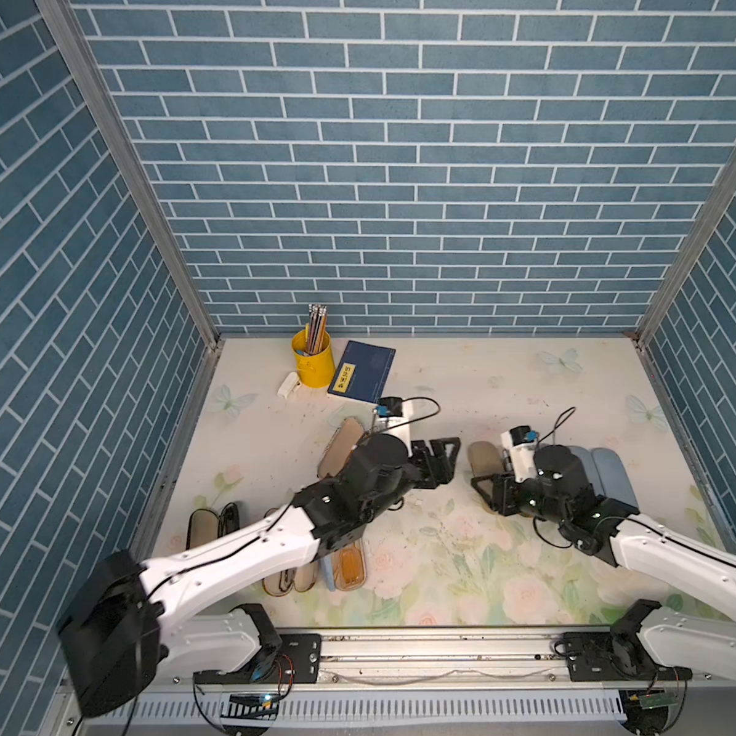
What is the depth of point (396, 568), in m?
0.847
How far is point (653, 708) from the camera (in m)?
0.725
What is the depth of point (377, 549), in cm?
86.9
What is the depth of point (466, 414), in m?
1.082
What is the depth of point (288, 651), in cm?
75.2
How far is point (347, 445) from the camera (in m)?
1.001
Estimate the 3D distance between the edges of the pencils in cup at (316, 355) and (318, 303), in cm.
12.5
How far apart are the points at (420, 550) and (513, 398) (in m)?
0.434
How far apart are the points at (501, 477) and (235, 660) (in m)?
0.463
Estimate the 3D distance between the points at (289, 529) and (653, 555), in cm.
43.9
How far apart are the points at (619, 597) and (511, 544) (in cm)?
20.3
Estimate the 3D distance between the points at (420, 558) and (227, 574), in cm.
46.5
